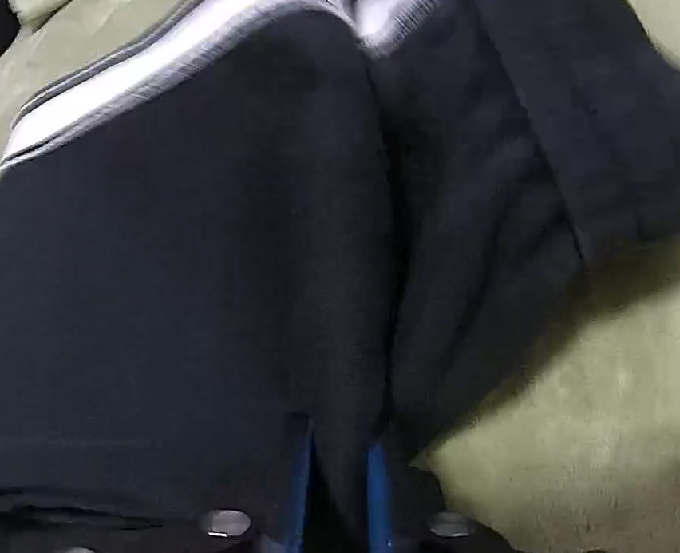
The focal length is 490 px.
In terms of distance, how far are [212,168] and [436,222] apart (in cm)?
7.7

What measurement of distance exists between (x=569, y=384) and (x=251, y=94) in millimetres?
139

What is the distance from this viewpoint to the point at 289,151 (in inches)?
5.88

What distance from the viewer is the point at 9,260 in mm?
177

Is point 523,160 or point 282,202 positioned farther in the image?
point 282,202

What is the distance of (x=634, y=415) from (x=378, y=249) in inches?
3.40

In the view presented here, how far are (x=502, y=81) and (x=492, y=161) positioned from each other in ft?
0.087

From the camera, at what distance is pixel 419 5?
0.501ft

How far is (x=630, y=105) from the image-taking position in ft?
0.353

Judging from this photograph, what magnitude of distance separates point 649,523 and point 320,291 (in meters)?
0.111

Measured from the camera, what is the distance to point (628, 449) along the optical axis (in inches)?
4.42

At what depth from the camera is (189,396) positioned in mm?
132

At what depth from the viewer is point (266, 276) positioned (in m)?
0.139

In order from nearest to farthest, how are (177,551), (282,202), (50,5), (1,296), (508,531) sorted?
(177,551) < (508,531) < (282,202) < (1,296) < (50,5)

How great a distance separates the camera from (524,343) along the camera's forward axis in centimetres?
12.3

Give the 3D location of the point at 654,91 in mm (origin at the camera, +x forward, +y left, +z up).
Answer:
(106, -84, 51)

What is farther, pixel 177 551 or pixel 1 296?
pixel 1 296

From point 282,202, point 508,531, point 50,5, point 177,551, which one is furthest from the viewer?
point 50,5

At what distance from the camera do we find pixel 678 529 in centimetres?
9.5

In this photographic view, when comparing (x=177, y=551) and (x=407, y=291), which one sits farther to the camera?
(x=407, y=291)

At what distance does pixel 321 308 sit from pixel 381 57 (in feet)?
0.289

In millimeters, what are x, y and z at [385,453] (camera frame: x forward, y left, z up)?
(103, -10, -39)

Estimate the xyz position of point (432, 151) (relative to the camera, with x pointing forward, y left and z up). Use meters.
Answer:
(0.136, -0.027, 0.036)
